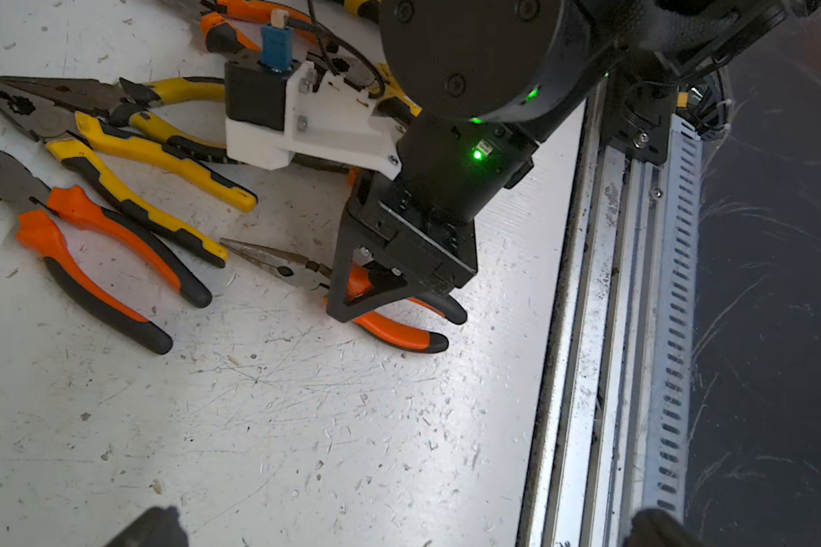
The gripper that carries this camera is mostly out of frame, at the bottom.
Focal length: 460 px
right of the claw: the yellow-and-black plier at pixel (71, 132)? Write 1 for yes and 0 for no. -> 0
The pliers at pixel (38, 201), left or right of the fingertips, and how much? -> 21.4cm left
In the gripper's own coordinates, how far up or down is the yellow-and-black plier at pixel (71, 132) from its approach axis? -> 3.0cm up
